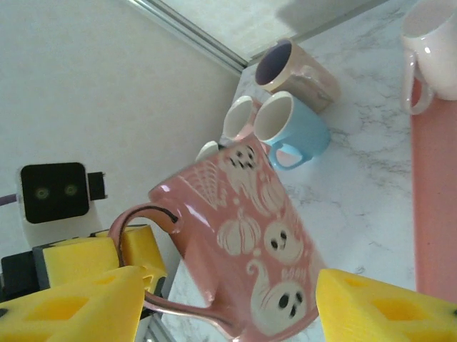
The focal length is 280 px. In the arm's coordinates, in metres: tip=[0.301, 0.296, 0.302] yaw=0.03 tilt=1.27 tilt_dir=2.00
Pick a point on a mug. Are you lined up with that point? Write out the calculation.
Mug: at (264, 236)
Where the gripper would land if lowered straight down: right of the image
Error right in the image ≈ -0.027 m
Error up in the image ≈ 0.038 m
Image right, in the arm's axes = (cos(yaw), sin(yaw)) = (cos(0.03), sin(0.03)) = (1.000, 0.030)
Image up, in the arm's axes = (-sin(yaw), cos(yaw)) = (-0.030, 1.000)
Move = error right · image right + error up · image up = -0.027 · (1.000, 0.030) + 0.038 · (-0.030, 1.000) = (-0.028, 0.037) m
New position = tip + move = (0.301, 0.296) + (-0.028, 0.037) = (0.273, 0.333) m
Distance to move = √((-0.028)² + 0.037²) = 0.046 m
Lined up (within 0.02 m)? 0.046 ≥ 0.02, so no
